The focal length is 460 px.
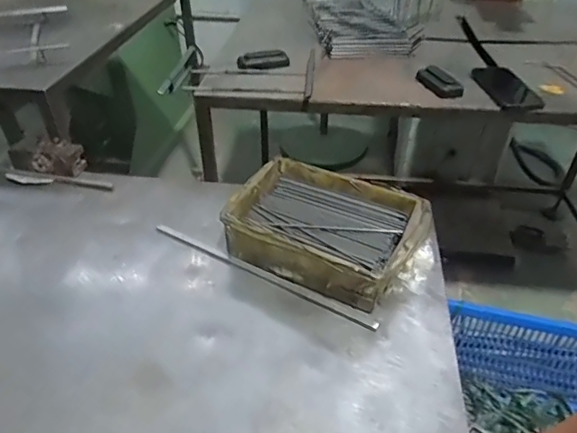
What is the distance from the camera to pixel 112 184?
0.798 meters

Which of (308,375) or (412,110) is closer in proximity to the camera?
(308,375)

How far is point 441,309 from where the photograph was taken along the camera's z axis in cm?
60.2

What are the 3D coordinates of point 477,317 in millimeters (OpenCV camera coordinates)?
(464, 248, 1127)

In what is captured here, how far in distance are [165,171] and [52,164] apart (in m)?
1.322

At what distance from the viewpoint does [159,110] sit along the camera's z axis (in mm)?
1919

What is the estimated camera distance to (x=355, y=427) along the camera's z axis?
480mm

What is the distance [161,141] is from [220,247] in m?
1.475

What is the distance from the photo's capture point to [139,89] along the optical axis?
6.183 feet

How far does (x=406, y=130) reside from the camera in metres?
1.722

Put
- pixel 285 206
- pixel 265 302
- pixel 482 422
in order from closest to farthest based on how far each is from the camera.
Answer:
pixel 265 302, pixel 285 206, pixel 482 422

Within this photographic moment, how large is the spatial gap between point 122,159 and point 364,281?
5.868ft

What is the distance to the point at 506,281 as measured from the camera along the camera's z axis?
1647 millimetres

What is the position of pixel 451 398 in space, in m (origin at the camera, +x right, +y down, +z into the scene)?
(0.179, 0.200, 0.506)

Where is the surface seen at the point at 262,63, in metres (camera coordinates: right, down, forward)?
(-0.052, -0.310, 0.937)

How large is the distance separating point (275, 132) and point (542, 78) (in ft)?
4.180

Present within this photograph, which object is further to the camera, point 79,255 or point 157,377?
point 79,255

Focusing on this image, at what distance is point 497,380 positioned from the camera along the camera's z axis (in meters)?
1.241

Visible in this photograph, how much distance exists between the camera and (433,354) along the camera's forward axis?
545mm

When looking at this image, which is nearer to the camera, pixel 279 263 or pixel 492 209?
pixel 279 263

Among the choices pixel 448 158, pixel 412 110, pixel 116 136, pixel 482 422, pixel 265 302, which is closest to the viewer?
pixel 265 302

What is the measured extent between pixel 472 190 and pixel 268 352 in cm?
152.1

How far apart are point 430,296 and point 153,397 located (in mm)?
367
